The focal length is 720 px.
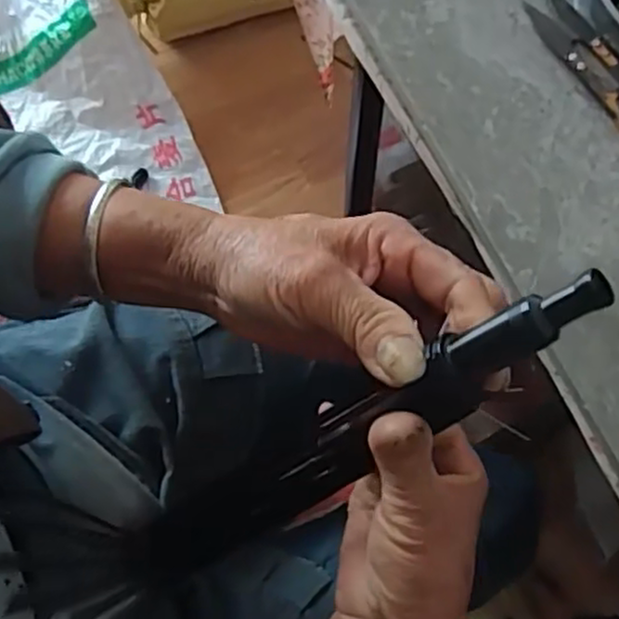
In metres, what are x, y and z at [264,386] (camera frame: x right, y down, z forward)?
(-0.031, 0.057, 0.511)

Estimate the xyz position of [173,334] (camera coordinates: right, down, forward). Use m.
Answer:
(-0.095, 0.020, 0.514)

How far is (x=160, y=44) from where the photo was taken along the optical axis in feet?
4.424

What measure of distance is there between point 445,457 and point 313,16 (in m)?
0.375

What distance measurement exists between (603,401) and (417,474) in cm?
12.6

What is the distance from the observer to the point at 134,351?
1.677 ft

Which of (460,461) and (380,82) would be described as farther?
(380,82)

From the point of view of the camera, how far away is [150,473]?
0.483 metres

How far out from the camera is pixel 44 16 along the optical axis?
1.281 meters

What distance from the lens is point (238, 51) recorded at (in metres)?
1.362

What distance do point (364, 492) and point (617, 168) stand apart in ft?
0.715

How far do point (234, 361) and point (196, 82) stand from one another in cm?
97.5

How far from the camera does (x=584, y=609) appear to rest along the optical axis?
103.8 cm

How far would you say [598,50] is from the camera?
0.402 m

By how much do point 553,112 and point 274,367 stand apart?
24.7cm

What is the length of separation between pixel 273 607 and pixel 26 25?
3.802 feet

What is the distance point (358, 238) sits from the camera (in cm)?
29.5

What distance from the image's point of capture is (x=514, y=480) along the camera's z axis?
55.2cm

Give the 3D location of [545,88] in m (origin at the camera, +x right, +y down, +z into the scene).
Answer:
(0.130, -0.119, 0.400)
